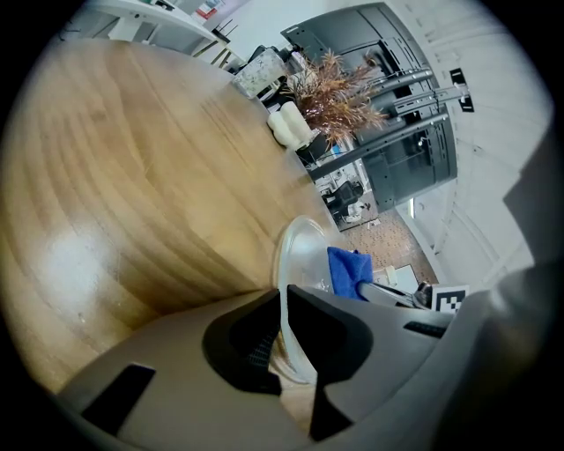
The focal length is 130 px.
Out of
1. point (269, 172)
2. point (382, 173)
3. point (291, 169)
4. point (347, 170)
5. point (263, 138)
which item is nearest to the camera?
point (269, 172)

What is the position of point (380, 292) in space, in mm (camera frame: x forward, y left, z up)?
(175, -157, -110)

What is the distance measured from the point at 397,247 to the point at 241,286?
4.698 meters

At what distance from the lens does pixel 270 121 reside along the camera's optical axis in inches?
10.62

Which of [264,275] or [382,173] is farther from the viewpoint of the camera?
[382,173]

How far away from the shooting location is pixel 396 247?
326.7 centimetres

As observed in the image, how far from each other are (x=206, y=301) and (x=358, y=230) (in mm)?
4896

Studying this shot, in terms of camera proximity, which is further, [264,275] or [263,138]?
[263,138]

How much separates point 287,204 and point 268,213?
62mm

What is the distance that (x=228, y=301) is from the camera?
7.9 centimetres

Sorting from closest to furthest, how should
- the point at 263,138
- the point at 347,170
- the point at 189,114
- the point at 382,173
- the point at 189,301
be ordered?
the point at 189,301
the point at 189,114
the point at 263,138
the point at 382,173
the point at 347,170

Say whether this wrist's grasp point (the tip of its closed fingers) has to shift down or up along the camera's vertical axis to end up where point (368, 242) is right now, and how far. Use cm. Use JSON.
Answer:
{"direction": "down", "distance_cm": 50.0}

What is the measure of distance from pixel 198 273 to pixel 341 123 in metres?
0.372

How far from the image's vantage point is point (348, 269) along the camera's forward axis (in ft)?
0.747

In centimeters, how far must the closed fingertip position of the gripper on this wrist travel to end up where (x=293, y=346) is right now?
7.3

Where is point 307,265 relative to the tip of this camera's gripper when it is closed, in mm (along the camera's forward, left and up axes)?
(65, -25, -1)

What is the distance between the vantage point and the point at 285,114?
0.817ft

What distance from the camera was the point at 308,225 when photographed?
0.224m

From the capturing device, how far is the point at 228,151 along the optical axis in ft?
0.418

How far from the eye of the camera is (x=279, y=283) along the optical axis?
118 millimetres

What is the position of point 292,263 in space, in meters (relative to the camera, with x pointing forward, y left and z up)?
(0.151, -0.010, -0.045)

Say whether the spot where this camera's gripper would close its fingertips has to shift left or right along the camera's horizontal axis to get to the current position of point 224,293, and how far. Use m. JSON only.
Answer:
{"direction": "left", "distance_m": 0.047}

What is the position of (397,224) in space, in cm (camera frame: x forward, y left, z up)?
(350.3, -366.2, 4.4)

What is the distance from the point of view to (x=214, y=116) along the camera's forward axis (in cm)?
12.3

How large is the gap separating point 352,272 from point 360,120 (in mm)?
324

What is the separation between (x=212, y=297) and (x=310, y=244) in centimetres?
16.1

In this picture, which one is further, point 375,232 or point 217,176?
point 375,232
